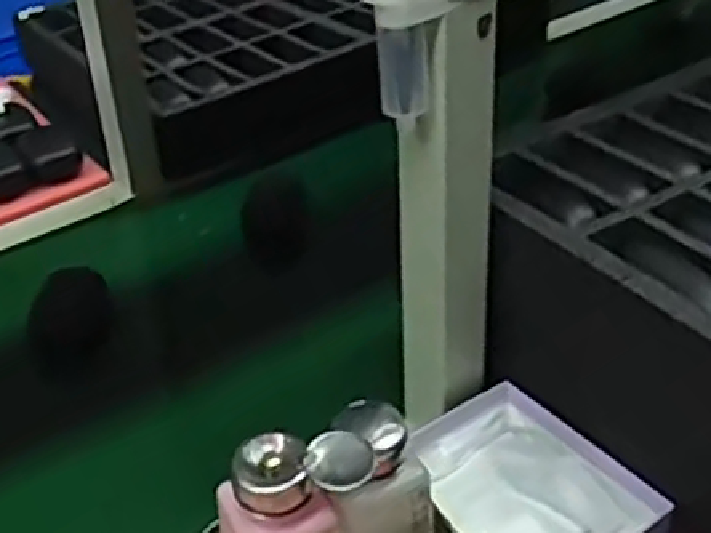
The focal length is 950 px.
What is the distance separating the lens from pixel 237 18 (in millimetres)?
1147

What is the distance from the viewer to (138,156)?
0.925 m

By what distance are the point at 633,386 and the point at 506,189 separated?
0.142m

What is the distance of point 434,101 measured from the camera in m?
0.512

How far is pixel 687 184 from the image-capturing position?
2.008ft

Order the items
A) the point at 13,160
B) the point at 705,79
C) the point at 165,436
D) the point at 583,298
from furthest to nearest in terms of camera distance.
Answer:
the point at 13,160 → the point at 165,436 → the point at 705,79 → the point at 583,298

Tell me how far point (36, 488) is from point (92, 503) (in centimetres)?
5.1

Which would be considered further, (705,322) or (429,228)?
(429,228)

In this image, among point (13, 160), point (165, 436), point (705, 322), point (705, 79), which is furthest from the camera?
point (13, 160)

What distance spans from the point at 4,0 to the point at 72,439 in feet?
5.451

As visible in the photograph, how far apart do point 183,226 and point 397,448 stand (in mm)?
495

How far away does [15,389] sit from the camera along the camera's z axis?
817 millimetres

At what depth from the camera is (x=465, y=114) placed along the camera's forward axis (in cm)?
52.4

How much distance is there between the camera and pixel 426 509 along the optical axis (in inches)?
19.94

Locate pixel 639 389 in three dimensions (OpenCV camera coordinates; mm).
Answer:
(157, 68, 556)

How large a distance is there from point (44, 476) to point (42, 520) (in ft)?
0.126

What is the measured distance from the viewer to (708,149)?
0.648 m

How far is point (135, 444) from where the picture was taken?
833 mm

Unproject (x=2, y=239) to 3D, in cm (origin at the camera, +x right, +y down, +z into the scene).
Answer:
(-34.9, -2.7, 90.9)

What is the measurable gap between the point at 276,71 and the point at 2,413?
44.4 cm

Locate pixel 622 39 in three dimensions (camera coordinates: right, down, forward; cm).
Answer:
(33.7, -29.1, 124.1)

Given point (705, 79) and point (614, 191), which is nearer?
point (614, 191)

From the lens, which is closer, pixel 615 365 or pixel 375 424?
pixel 375 424
